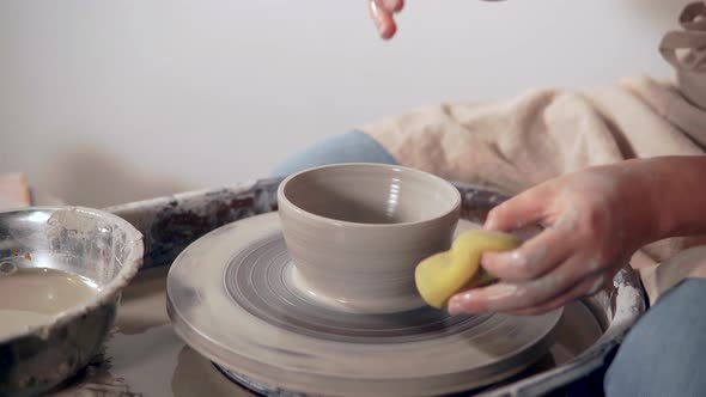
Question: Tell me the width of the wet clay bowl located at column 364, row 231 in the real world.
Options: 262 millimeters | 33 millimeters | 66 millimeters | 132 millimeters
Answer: 132 millimeters

